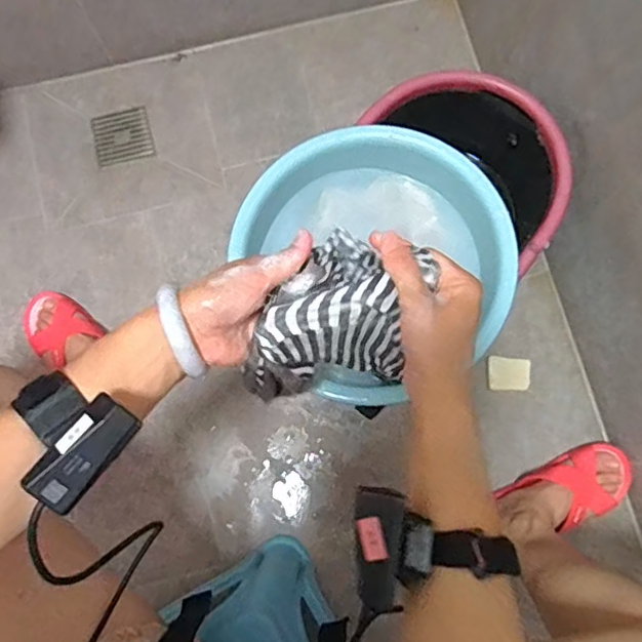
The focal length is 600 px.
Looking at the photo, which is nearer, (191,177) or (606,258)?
(606,258)

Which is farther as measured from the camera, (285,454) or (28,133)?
(28,133)

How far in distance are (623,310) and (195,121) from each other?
722mm

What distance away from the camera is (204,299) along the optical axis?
421 millimetres

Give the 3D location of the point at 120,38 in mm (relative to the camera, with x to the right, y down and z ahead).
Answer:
(-327, -460, 985)

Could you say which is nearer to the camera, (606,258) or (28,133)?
(606,258)

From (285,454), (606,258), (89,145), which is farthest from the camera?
(89,145)

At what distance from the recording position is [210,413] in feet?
3.006

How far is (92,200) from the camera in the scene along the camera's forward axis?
0.992 m

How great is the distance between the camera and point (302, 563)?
837mm

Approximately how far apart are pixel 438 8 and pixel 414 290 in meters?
0.800

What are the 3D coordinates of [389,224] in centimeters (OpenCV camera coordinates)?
(7.8, -11.1, 69.0)

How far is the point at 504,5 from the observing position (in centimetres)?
88.9

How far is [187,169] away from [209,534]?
0.579m

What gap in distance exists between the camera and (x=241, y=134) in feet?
3.347

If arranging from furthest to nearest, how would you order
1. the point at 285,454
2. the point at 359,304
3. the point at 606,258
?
the point at 285,454, the point at 606,258, the point at 359,304

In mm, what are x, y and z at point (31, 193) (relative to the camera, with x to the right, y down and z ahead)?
(-477, -210, 994)

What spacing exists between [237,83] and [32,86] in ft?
1.140

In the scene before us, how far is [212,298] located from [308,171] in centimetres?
28.3

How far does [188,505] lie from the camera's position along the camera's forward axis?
2.932 ft

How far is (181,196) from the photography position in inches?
39.21

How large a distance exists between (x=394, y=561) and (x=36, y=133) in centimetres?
96.2

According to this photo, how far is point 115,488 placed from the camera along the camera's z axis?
882mm
